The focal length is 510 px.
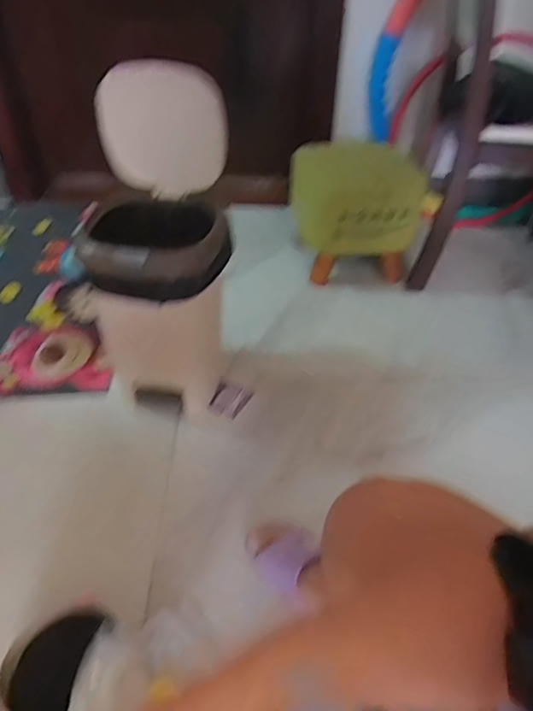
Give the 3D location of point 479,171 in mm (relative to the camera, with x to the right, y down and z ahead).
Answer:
(576, -498, 1378)

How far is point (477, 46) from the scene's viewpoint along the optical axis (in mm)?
1016

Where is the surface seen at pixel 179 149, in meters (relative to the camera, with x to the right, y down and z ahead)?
(-0.146, -0.347, 0.856)

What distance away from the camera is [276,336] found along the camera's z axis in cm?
136.1

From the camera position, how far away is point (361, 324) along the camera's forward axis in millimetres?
1290

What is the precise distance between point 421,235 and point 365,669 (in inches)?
54.98

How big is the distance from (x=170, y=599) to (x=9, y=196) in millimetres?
1430

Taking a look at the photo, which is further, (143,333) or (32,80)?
(32,80)

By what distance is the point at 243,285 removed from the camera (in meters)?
1.348

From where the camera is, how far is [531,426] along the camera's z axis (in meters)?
1.035

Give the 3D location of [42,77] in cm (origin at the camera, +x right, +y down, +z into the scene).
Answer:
(-61.6, -76.4, 140.0)

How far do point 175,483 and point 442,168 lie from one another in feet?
3.704

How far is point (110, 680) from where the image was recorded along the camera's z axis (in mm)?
320

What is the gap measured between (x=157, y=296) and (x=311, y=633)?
603mm

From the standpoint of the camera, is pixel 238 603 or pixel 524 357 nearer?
pixel 238 603

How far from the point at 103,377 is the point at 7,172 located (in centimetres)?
94.8

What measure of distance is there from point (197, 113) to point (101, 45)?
0.699 meters

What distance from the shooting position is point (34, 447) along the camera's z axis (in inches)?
36.79

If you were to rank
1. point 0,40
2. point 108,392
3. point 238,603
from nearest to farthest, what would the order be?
point 238,603 → point 108,392 → point 0,40

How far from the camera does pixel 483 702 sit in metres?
0.279

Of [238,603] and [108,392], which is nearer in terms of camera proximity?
[238,603]

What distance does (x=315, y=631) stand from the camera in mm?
308

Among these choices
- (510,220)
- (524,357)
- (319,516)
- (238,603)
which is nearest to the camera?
(238,603)
